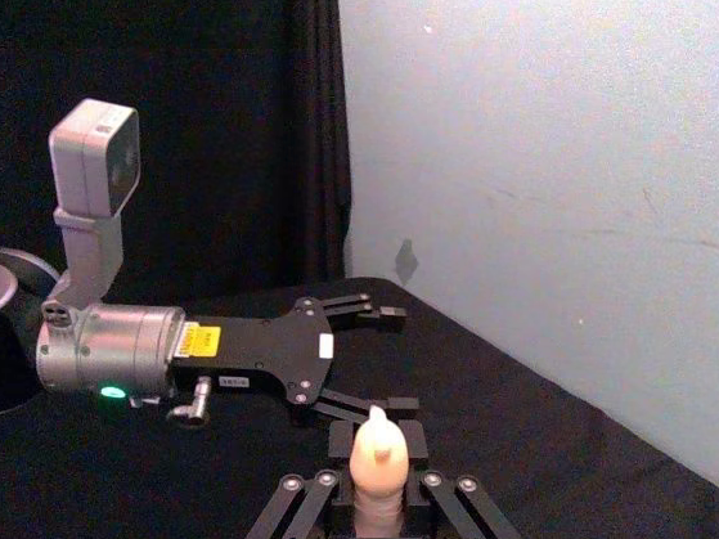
(1) From where this photo was taken, how far away is the spot at <306, 504>?
A: 0.12 meters
B: 0.08 meters
Solution: A
(2) camera to the spot at <461, 323> distance pls
A: 1.37 meters
B: 0.68 meters
Solution: B
(3) depth from camera for the spot at <665, 95>
A: 0.18 meters
B: 0.39 meters
Solution: B
(4) Depth to the spot at <548, 462>, please.
A: 0.41 meters
B: 0.21 meters
Solution: A
